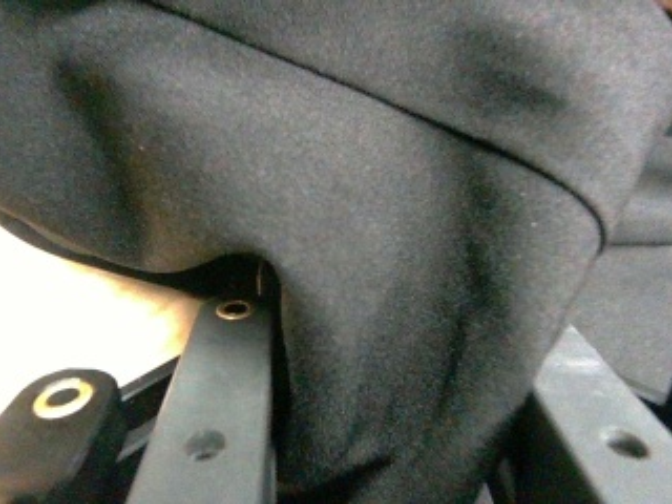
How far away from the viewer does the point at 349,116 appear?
0.068 metres

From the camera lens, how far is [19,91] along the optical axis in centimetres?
7.8

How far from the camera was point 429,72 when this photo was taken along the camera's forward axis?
0.219 ft

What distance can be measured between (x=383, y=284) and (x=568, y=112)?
0.113 ft

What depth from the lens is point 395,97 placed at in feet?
0.223

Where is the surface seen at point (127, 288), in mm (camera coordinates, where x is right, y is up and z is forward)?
(-57, -10, 122)

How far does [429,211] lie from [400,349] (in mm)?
21

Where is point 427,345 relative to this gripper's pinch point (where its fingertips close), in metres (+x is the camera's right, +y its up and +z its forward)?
(0.007, -0.012, -0.042)

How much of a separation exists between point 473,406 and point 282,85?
0.055 meters

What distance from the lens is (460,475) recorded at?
6.6cm

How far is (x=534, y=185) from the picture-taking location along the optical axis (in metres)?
0.062

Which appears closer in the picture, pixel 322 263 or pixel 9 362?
pixel 322 263

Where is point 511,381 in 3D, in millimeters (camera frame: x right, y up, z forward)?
(24, -18, 63)

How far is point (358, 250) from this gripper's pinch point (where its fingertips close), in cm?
4.5

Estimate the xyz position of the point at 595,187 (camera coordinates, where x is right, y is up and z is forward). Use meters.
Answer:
(0.035, 0.009, 0.063)

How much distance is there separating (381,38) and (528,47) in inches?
0.80

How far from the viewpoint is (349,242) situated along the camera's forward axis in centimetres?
6.7

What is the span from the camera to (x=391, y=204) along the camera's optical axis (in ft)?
0.223

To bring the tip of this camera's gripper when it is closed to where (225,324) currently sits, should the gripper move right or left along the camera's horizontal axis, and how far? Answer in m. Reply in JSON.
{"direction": "left", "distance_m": 0.025}

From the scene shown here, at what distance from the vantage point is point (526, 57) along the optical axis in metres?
0.062

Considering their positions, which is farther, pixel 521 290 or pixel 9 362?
pixel 9 362

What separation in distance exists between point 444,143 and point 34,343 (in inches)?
4.50

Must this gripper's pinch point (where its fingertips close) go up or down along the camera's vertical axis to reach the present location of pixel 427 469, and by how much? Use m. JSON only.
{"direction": "down", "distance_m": 0.031}

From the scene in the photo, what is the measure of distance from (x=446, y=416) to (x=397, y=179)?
3.6cm

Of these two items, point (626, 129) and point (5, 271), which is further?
point (5, 271)
